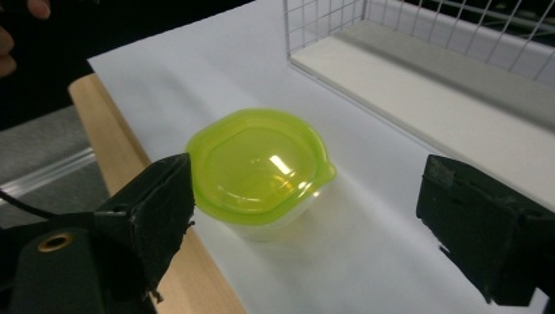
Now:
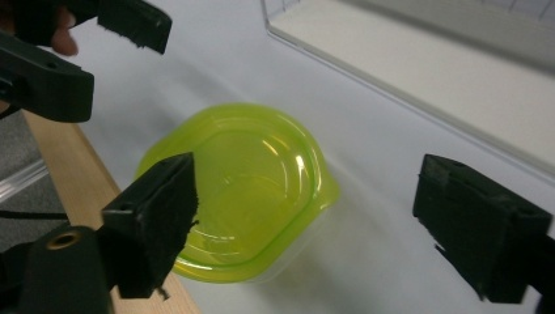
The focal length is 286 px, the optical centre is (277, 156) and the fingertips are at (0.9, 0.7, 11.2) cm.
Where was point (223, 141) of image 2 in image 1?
[251, 135]
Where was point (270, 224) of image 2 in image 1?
[275, 196]
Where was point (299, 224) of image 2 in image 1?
[299, 196]
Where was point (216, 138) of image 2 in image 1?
[246, 132]
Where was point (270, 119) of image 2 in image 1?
[289, 122]
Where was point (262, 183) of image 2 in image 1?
[276, 168]
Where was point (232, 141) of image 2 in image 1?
[258, 136]
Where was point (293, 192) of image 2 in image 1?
[299, 176]
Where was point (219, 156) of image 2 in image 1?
[247, 145]
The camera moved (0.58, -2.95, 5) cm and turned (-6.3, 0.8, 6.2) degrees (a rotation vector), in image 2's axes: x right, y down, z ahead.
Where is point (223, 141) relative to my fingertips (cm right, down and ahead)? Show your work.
Match in image 1: (251, 135)
Lens distortion: small
Corrected for the turn = (251, 135) rotated by (6.3, -0.8, -6.2) degrees = (243, 106)
Disparity in y = 106 - 141 = -35 px
Pixels from centre = 106 - 156 = -50 px
Depth = (focal length × move down - pixels from centre × move ahead) / disparity = (286 × (-2.95) - (-50) × 5) / (-35) = (-843.7 - (-250)) / (-35) = -593.7 / (-35) = 17.0 cm
Right of the camera = (x - centre x) × depth / focal length = (223 - 277) × 17.0 / 286 = -3.2 cm
Down from the camera = (y - centre y) × depth / focal length = (141 - 156) × 17.0 / 286 = -0.9 cm
Offset = (right, down, depth) - fingertips = (-3.2, -0.9, 17.0) - (0.9, 0.7, 11.2) = (-4.1, -1.6, 5.8) cm
Would the fingertips close on that exact spot? no
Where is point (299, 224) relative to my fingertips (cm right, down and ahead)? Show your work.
Match in image 1: (299, 196)
Lens distortion: small
Corrected for the turn = (299, 196) rotated by (6.3, -0.8, -6.2) degrees = (297, 162)
Disparity in y = 162 - 224 = -62 px
Pixels from centre = 162 - 156 = 6 px
Depth = (focal length × move down - pixels from centre × move ahead) / disparity = (286 × (-2.95) - 6 × 5) / (-62) = (-843.7 - 30) / (-62) = -873.7 / (-62) = 14.1 cm
Right of the camera = (x - centre x) × depth / focal length = (299 - 277) × 14.1 / 286 = 1.1 cm
Down from the camera = (y - centre y) × depth / focal length = (224 - 156) × 14.1 / 286 = 3.4 cm
Offset = (right, down, depth) - fingertips = (1.1, 3.4, 14.1) - (0.9, 0.7, 11.2) = (0.2, 2.7, 2.9) cm
Would the fingertips close on that exact spot? no
